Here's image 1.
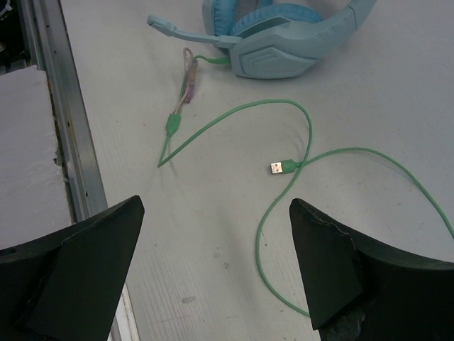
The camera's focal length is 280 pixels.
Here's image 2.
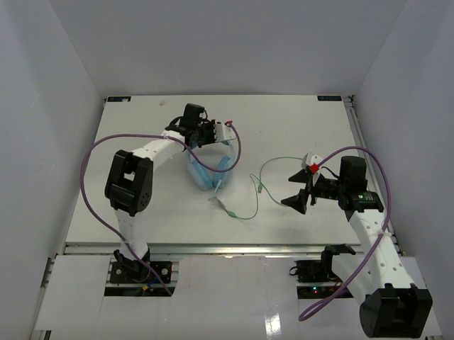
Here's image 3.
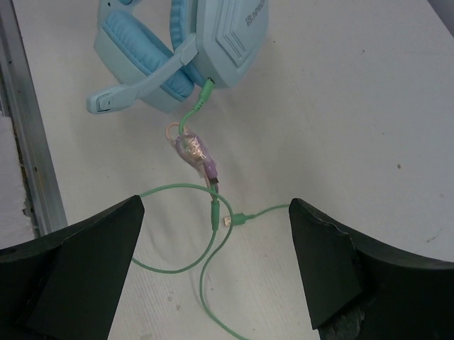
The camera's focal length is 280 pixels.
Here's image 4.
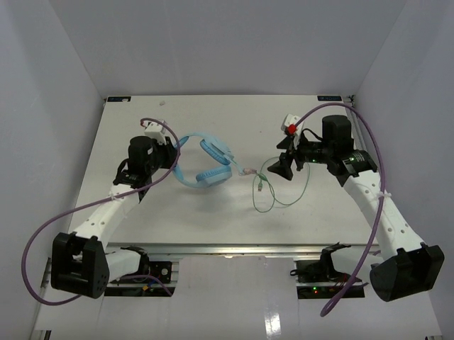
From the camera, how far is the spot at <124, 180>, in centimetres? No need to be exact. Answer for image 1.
About 33 cm
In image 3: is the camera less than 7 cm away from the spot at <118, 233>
Nope
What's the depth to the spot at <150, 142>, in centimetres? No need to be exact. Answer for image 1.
About 35 cm
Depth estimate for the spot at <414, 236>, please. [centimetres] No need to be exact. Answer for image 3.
About 39 cm
